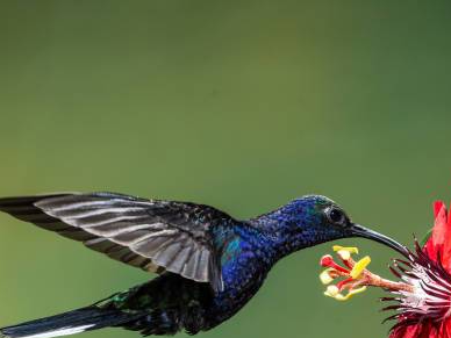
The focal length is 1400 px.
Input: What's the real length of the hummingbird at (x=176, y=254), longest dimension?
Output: 13.7 cm
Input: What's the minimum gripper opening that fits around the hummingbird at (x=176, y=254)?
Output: 4.4 cm
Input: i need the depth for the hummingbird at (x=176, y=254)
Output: 44.9 cm
